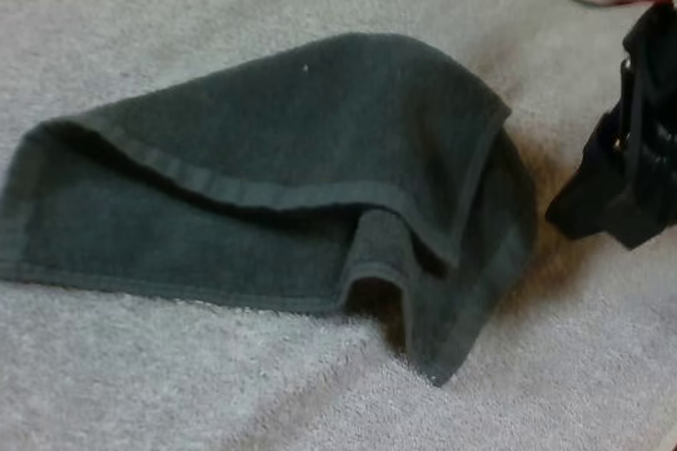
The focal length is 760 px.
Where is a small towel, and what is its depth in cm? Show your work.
Location: (282, 179)
Endpoints: (53, 120), (534, 238)
Size in the image = sqrt((534 - 53)^2 + (238 - 120)^2) = 495 px
Actual size ≈ 23.3 cm
Distance from the camera = focal length * actual size / size in the image = 760 * 23.3 / 495 = 35.8 cm
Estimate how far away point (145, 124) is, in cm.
35.1
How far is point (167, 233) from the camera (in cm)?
34.0
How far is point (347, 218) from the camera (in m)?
0.36
